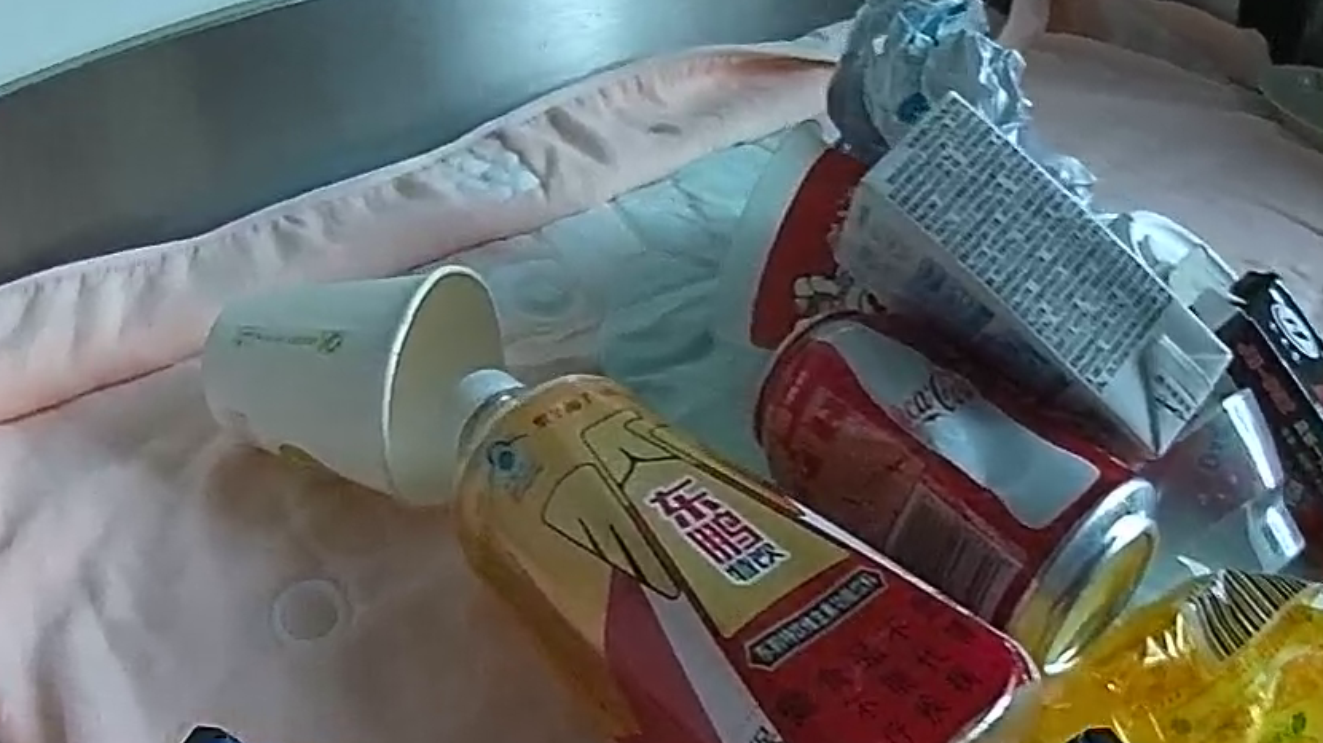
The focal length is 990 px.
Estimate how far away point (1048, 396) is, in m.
0.247
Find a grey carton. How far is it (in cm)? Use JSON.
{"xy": [1030, 246], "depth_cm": 23.8}
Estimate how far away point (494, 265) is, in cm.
42.3
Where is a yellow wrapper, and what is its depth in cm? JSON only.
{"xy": [1237, 692], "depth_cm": 19.7}
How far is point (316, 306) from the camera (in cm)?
28.9
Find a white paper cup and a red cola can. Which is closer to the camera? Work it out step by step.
White paper cup: pixel (361, 373), depth ≈ 27.0 cm
Red cola can: pixel (950, 469), depth ≈ 23.7 cm
Depths: 23.7 < 27.0
Answer: red cola can
